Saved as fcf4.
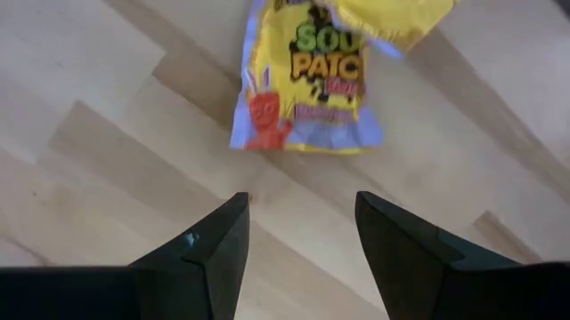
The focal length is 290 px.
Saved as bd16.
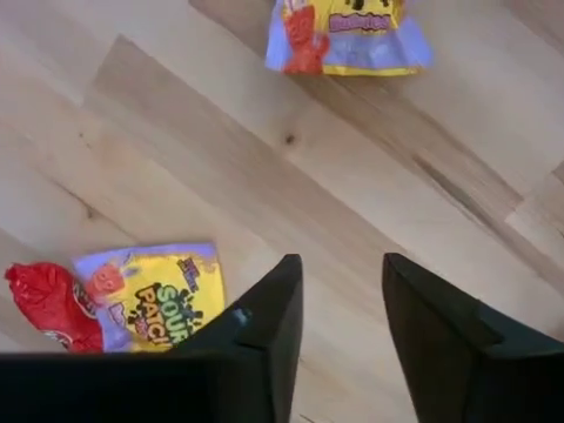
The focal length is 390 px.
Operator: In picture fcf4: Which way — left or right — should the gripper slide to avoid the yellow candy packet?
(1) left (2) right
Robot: 1
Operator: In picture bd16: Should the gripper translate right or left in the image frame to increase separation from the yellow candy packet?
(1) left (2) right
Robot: 2
